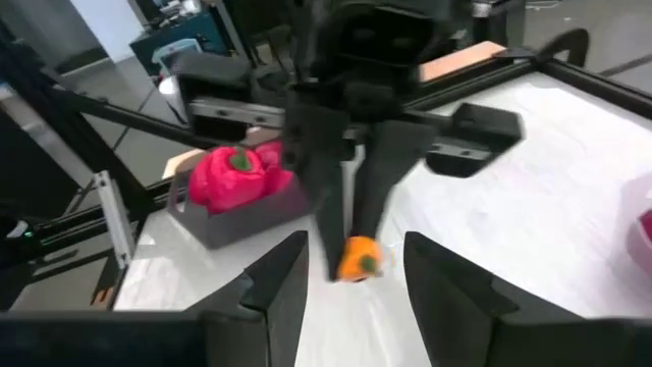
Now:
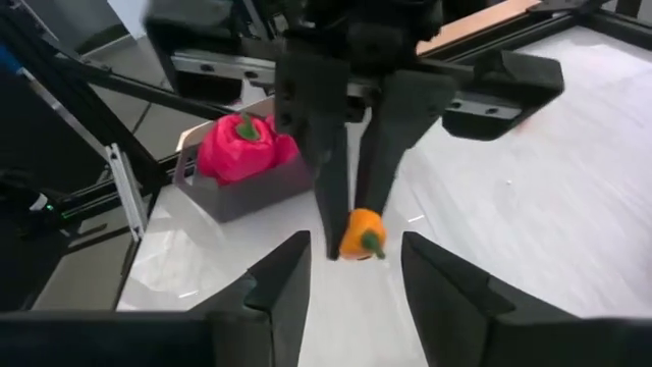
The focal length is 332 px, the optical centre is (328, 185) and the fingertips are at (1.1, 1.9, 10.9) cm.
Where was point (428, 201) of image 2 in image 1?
[407, 226]
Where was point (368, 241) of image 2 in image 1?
[366, 263]
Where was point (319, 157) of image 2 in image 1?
[321, 191]
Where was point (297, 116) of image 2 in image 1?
[300, 155]
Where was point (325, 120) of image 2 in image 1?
[326, 160]
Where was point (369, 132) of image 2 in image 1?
[362, 169]
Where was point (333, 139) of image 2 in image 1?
[333, 175]
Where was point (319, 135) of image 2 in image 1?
[320, 172]
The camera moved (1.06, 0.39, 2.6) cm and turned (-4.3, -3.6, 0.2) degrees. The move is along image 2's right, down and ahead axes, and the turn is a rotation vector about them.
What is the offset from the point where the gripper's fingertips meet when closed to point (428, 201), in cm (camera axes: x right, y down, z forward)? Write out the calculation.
Match in image 1: (407, 226)
Lens distortion: small
Without the rotation = (407, 226) rotated by (4.3, 3.6, -0.2) degrees = (429, 201)
Shift in x = 429 - 428 = 1 px, too small to triangulate
Depth by eye ≈ 35.7 cm
Right of the camera = (x - centre x) × depth / focal length = (428 - 328) × 35.7 / 332 = 10.8 cm
Down from the camera = (y - centre y) × depth / focal length = (201 - 185) × 35.7 / 332 = 1.7 cm
From the fingertips = (right, down, depth) - fingertips = (10.8, 1.7, 35.7) - (1.1, 1.9, 10.9) = (9.7, -0.2, 24.8) cm
Between the fingers? no
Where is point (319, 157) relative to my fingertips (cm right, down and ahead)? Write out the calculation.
Match in image 1: (321, 191)
Lens distortion: small
Without the rotation = (321, 191) rotated by (4.3, 3.6, -0.2) degrees = (342, 166)
Shift in x = 342 - 319 = 23 px
Pixels from centre = 342 - 328 = 14 px
Depth = (focal length × move right - pixels from centre × move ahead) / shift = (332 × 1.06 - 14 × 2.6) / 23 = (351.92 - 36.4) / 23 = 315.52 / 23 = 13.7 cm
Right of the camera = (x - centre x) × depth / focal length = (319 - 328) × 13.7 / 332 = -0.4 cm
Down from the camera = (y - centre y) × depth / focal length = (157 - 185) × 13.7 / 332 = -1.2 cm
From the fingertips = (right, down, depth) - fingertips = (-0.4, -1.2, 13.7) - (1.1, 1.9, 10.9) = (-1.5, -3.1, 2.8) cm
Between the fingers? no
